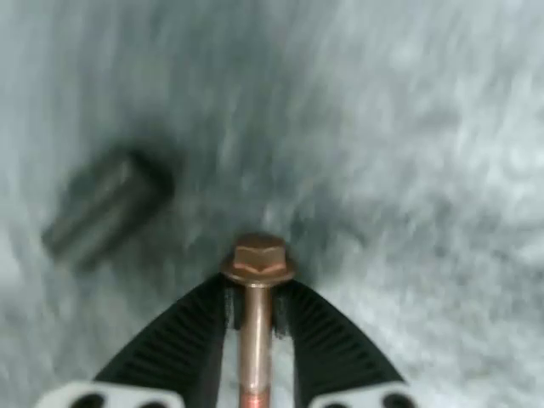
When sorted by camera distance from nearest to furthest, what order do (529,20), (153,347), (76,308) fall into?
(153,347) → (529,20) → (76,308)

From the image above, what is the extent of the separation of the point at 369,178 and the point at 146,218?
0.071 metres

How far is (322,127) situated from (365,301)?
58 millimetres

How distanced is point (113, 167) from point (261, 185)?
0.046 m

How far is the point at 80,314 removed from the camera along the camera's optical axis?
13.3 cm

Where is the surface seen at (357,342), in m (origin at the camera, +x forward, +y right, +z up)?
(0.094, 0.018, -0.034)

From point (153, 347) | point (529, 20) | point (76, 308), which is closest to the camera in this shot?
point (153, 347)

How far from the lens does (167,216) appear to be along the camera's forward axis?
0.410ft

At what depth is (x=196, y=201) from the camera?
12.3cm

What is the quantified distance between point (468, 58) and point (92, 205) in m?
0.120

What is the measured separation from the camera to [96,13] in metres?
0.113

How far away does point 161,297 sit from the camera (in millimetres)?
131

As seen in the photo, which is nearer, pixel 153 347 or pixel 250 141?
pixel 153 347

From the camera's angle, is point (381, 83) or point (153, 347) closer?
point (153, 347)

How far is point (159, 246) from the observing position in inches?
5.00

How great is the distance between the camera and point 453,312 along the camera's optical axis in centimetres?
12.4

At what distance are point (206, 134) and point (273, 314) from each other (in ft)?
0.193

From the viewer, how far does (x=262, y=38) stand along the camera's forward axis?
0.366 ft

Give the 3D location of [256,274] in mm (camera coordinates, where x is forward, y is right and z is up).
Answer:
(110, -7, -20)

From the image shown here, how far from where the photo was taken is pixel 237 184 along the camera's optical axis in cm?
12.1

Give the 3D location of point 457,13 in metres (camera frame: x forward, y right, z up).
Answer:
(0.107, 0.049, 0.053)

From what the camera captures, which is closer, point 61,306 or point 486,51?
point 486,51

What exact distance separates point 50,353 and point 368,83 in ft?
0.459
